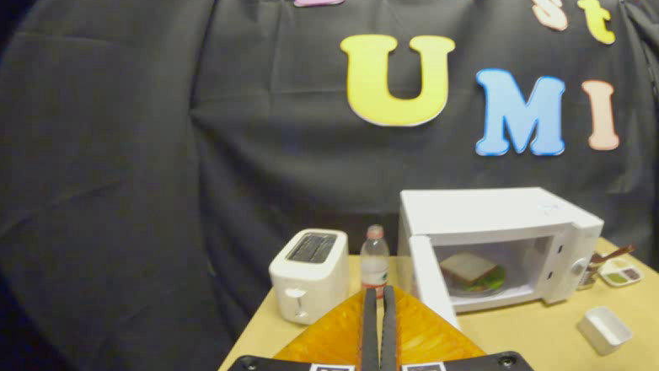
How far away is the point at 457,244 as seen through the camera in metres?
0.436

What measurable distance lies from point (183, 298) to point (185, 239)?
22.8 cm

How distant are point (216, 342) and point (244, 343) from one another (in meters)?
0.552

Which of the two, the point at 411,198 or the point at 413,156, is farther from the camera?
the point at 413,156

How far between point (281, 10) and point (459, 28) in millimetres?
604

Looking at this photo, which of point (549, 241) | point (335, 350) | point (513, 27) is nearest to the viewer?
point (335, 350)

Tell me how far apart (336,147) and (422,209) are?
349 millimetres

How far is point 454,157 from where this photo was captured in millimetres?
758

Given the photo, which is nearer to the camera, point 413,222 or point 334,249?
point 413,222

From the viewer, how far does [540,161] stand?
27.77 inches

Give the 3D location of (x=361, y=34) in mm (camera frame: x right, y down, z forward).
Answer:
(80, -532, 717)

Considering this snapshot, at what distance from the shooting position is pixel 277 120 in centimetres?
79.2

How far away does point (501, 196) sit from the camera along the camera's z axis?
1.910 feet

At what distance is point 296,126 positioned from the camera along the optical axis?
2.587 ft

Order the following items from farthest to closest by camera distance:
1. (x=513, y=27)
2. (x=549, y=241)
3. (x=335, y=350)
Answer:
1. (x=513, y=27)
2. (x=549, y=241)
3. (x=335, y=350)

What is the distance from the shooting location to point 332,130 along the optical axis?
0.779m

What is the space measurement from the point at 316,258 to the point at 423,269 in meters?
0.255

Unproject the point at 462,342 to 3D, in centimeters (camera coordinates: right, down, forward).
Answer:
(4.6, 7.0, 7.7)

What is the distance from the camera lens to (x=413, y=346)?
0.081 meters

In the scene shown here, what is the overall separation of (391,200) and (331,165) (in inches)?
8.52

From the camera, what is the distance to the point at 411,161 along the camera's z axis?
0.775 m

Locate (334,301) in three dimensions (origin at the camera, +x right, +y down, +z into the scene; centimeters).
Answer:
(0.1, 27.9, 52.5)
